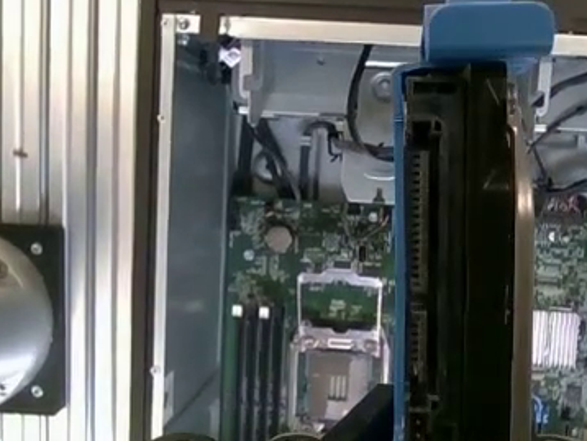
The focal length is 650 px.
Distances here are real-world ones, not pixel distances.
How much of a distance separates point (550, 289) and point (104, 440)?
385mm

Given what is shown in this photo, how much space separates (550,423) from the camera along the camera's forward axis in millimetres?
479

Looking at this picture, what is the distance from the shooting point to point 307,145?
508mm

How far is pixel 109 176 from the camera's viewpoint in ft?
1.80

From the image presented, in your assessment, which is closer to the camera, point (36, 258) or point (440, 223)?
point (440, 223)

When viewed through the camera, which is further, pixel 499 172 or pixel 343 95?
pixel 343 95

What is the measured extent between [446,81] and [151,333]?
30.5cm

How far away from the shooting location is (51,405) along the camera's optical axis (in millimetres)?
565

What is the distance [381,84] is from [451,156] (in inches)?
11.62

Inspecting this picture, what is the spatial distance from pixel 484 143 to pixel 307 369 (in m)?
0.42

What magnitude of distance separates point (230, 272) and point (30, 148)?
0.653 feet

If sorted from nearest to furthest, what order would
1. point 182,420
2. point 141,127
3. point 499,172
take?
point 499,172 → point 141,127 → point 182,420

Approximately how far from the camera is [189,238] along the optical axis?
41.6 centimetres

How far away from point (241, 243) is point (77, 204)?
0.15 meters

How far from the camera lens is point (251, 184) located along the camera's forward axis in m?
0.52

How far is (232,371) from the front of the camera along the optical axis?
0.52 meters

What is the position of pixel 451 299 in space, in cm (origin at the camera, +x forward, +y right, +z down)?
(11.4, 2.8, 1.4)

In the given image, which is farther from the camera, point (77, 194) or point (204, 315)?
point (77, 194)

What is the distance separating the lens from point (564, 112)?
0.38m

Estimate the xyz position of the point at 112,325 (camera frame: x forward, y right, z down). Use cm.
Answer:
(55.9, -14.7, 8.6)

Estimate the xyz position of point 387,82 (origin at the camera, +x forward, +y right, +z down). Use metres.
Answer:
(0.399, 0.059, -0.086)

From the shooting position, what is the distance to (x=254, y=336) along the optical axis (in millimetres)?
516

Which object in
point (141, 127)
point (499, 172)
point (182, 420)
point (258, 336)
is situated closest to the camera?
point (499, 172)
